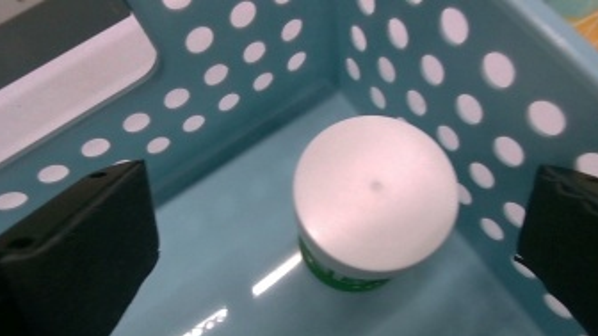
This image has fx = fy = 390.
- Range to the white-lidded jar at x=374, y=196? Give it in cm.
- 9 cm.
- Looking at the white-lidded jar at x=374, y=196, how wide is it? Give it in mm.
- That'd be about 39 mm.
